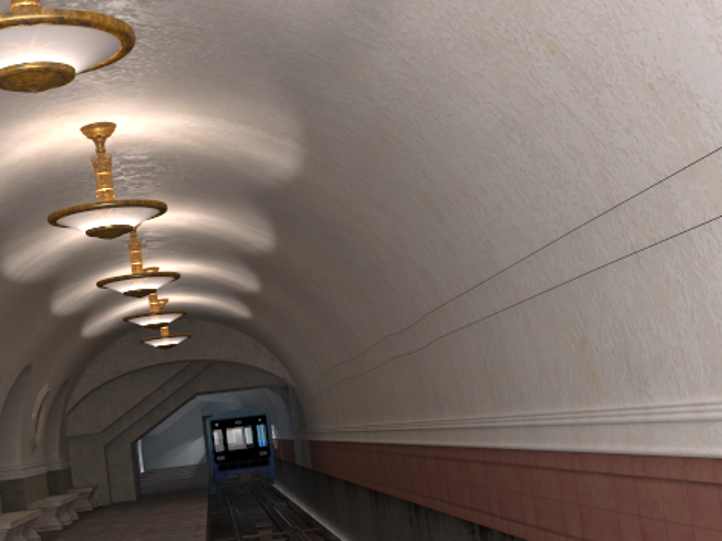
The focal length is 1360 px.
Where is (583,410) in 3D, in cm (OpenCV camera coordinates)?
(130, 83, 813)

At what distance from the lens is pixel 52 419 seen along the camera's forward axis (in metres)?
29.0

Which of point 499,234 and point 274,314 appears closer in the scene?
point 499,234

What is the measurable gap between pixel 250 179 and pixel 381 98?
4654 millimetres

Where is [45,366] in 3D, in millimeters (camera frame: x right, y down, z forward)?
(-5607, 1691, 23677)

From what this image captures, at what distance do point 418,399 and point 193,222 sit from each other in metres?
3.94

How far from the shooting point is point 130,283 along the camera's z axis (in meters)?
15.7

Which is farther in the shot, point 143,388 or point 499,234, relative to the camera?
point 143,388

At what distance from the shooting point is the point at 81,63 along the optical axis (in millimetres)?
6419

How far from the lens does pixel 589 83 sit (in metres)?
6.09

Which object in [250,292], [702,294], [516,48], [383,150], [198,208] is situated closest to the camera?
[702,294]

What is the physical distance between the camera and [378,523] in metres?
20.1

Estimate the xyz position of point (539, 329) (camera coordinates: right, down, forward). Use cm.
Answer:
(113, 38, 879)

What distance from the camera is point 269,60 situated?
8969 mm

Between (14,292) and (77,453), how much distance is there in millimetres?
15034

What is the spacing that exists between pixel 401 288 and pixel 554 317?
14.4 ft

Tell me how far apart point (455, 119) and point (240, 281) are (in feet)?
44.6

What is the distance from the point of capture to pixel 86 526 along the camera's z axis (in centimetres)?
2323

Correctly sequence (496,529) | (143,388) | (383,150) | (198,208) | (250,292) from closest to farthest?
1. (383,150)
2. (496,529)
3. (198,208)
4. (250,292)
5. (143,388)

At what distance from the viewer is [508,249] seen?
8731 millimetres

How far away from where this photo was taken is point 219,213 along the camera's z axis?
1550 cm

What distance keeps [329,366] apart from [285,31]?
45.6 feet

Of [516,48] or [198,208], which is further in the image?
[198,208]
